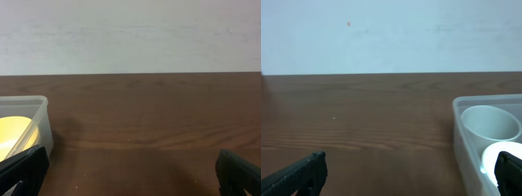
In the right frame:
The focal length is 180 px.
If we only count the gripper's forward direction, how far is the grey cup at (490, 122) from the fingertips (meters)? Digits only. -> 0.166
How far forward must the end effector still travel before its fingertips draw level with the container at (516, 99) (meters)? Digits only. -> 0.192
How far to the side of the end effector does the grey cup at (490, 122) lie (meters)? -> right: 0.129
